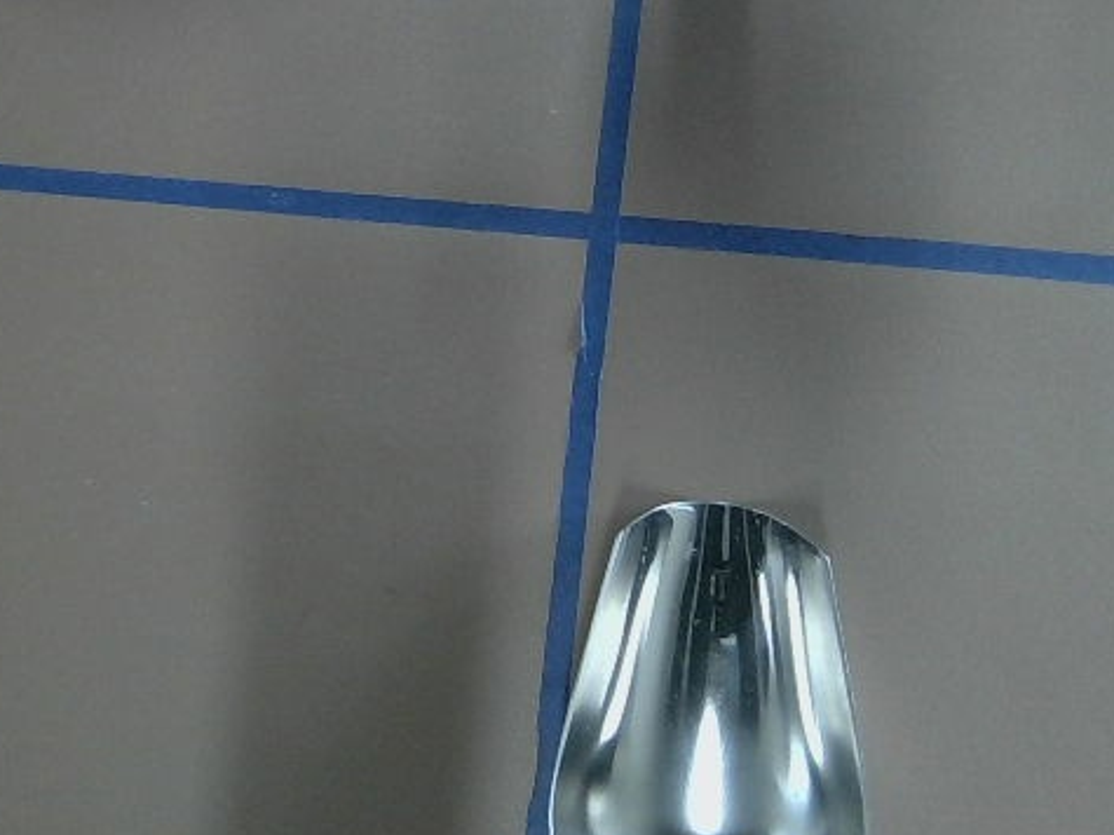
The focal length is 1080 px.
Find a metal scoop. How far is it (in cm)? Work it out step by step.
Pixel: (707, 782)
Edges: (568, 718), (852, 718)
Apparent size = 852 - 568 = 284 px
True size ≈ 9.2 cm
Distance from the camera = focal length × true size / apparent size = 1080 × 9.2 / 284 = 35.0 cm
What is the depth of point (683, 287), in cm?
38.7
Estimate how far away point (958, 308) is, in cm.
37.6
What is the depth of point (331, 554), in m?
0.394
